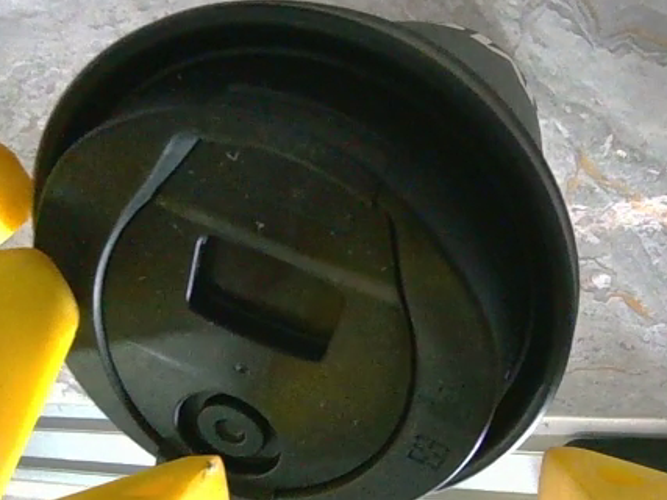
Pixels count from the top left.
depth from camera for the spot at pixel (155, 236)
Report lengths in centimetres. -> About 8.9 centimetres.
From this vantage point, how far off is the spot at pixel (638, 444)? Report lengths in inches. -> 8.3 inches or so.
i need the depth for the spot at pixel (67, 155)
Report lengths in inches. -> Estimated at 3.5 inches.
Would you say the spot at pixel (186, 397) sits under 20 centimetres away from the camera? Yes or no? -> Yes.
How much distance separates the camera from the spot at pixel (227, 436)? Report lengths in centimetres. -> Estimated at 10.4 centimetres.
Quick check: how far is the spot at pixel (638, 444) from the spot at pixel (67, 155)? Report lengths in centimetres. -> Estimated: 21.0 centimetres.
